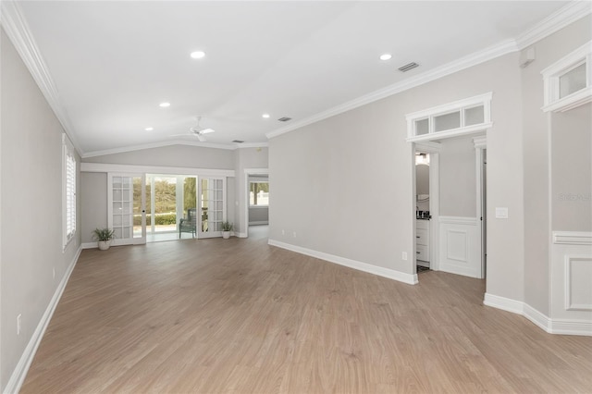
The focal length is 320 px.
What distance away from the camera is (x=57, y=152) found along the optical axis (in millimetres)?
4340

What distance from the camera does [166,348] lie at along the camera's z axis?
2.82m

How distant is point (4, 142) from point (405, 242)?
15.3 ft

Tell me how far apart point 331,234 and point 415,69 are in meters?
3.35

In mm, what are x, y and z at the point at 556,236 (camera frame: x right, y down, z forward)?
(2555, 386, 3135)

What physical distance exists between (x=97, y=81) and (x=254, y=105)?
270 centimetres

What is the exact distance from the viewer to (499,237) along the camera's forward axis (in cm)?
375

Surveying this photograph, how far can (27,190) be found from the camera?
265 cm

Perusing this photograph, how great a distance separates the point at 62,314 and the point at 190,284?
162 cm

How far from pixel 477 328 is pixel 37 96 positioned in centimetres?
488

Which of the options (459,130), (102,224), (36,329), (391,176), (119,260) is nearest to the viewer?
(36,329)

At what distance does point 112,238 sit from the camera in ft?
27.5

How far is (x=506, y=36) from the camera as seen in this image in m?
3.48

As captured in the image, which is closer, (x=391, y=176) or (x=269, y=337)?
(x=269, y=337)

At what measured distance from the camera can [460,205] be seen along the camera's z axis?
5.38 metres

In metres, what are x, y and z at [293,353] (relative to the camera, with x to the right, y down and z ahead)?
(-0.02, 1.33, 2.72)

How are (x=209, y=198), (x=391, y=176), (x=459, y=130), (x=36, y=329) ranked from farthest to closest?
(x=209, y=198)
(x=391, y=176)
(x=459, y=130)
(x=36, y=329)

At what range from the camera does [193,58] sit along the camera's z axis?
134 inches

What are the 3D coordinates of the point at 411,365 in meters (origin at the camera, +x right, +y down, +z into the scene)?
(0.90, 1.32, 2.51)

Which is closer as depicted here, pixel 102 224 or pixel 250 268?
pixel 250 268

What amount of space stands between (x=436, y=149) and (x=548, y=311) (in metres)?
3.08

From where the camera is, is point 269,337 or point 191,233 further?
point 191,233

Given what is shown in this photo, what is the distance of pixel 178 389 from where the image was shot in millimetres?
2213
